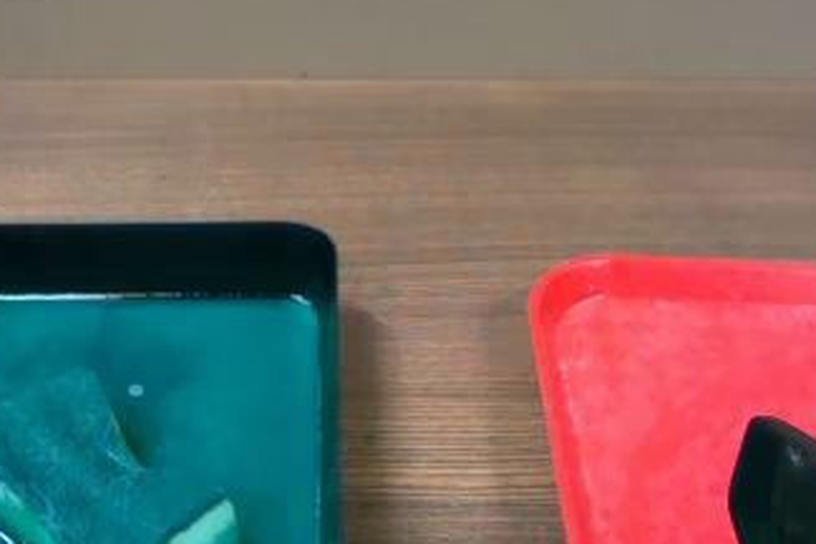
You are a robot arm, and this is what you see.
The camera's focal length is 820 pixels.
the green sponge side-to-side offset from the fingertips ... 6.0 centimetres left
remaining end effector advance to the green sponge ... 10.5 centimetres
the green sponge above/below tool axis (wrist cam) ... 13.4 centimetres down
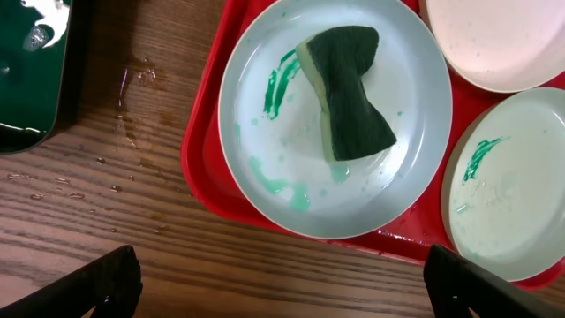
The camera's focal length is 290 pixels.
the green sponge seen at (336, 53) side-to-side offset from the fingertips ... 3.6 centimetres right
remaining end effector advance to the green sponge ... 13.1 centimetres
the green sponge above/below tool axis (wrist cam) ... 5.2 centimetres up
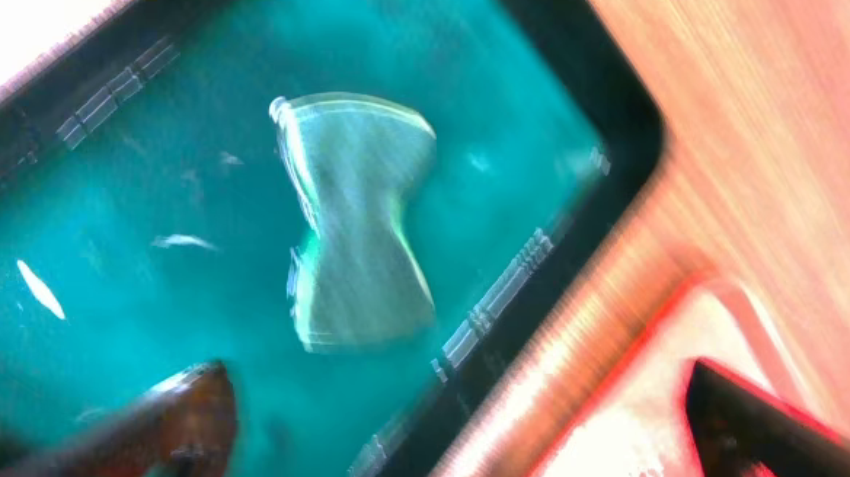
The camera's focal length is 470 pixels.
the green sponge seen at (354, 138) side-to-side offset from the fingertips ... 3.8 centimetres left
remaining end effector advance to the green sponge ... 9.6 centimetres
the green sponge above/below tool axis (wrist cam) ... 2.3 centimetres up
